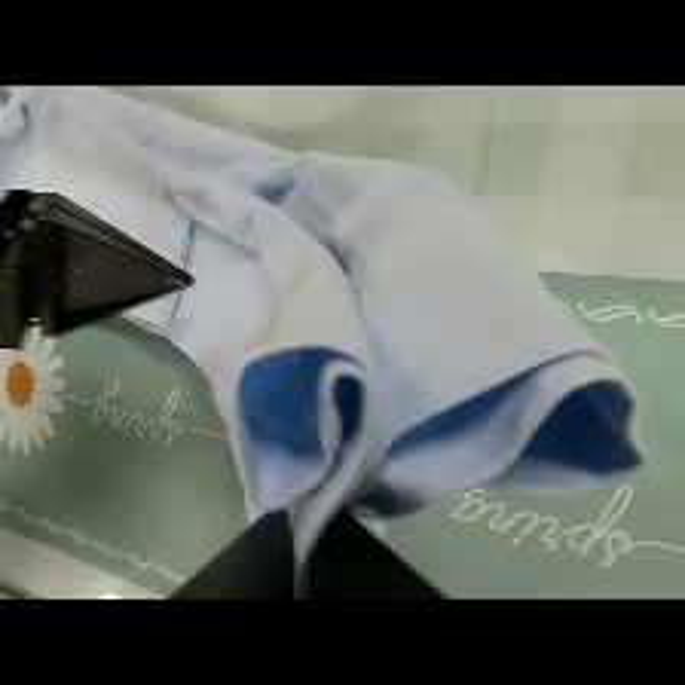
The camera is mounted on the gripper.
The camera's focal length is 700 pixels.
Q: Determine the distance from pixel (567, 160) to pixel (209, 392). Report lengths in mm. Format: JSON
A: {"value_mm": 282}
Q: Estimate the distance between the camera and pixel (671, 392). Report lengths in mm. Format: JSON
A: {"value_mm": 360}
Q: If I'm looking through this camera, how far away is pixel (649, 469)? Report lengths in mm. Format: JSON
A: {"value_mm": 365}
